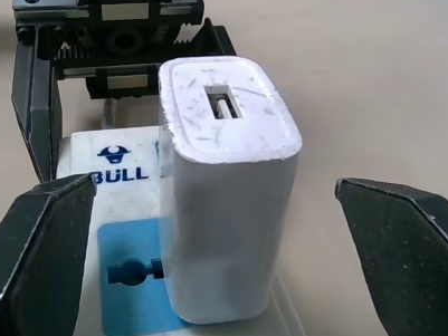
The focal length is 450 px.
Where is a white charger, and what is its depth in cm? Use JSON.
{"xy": [229, 136], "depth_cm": 8.1}
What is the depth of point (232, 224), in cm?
8.4
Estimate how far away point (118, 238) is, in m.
0.120
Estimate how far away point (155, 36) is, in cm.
19.1
